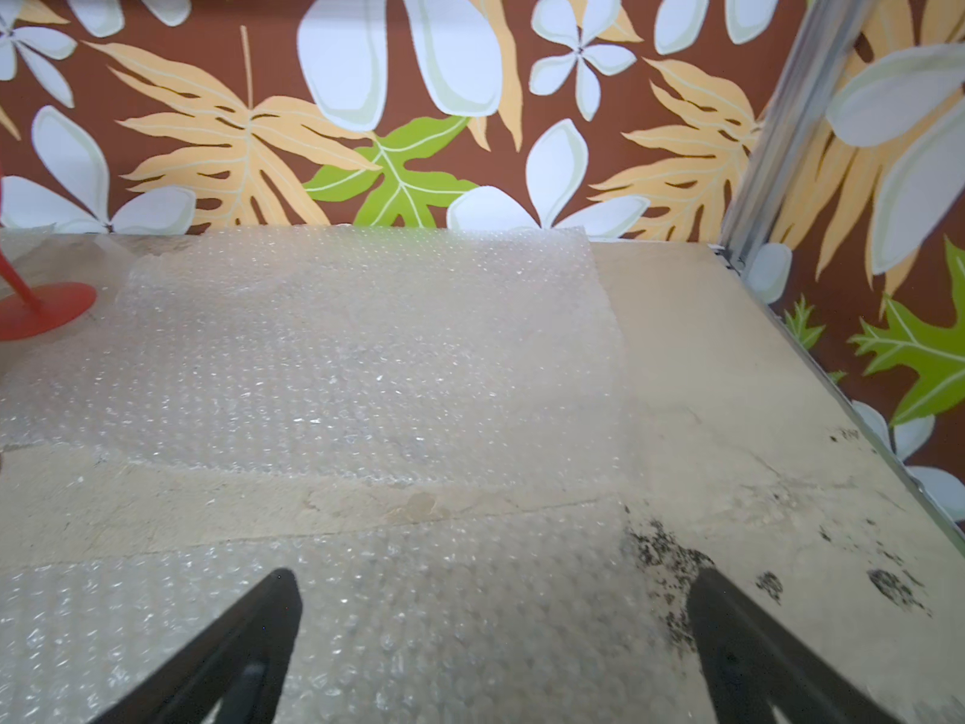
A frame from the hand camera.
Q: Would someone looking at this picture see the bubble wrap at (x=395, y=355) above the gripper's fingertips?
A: Yes.
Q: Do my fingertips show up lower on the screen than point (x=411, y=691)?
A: No.
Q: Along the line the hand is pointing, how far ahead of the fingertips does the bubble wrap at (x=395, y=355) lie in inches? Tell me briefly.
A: Still 8.3 inches.
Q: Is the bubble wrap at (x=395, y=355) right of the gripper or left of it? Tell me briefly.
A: Left, that's it.
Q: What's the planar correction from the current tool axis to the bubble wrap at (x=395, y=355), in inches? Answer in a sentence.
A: Shift 2.9 inches left and 1.7 inches down.
